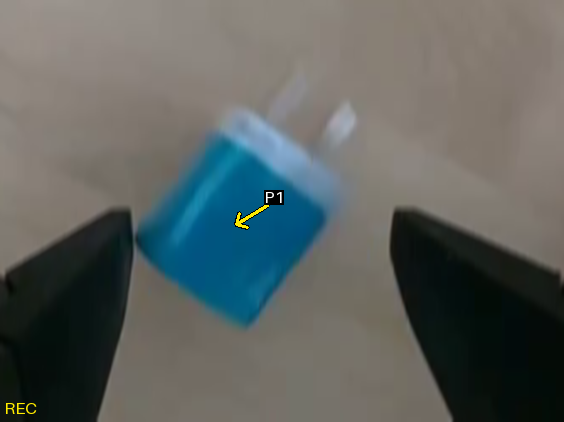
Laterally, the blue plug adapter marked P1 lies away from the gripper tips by 0.005 meters left.
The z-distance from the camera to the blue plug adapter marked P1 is 0.109 meters.
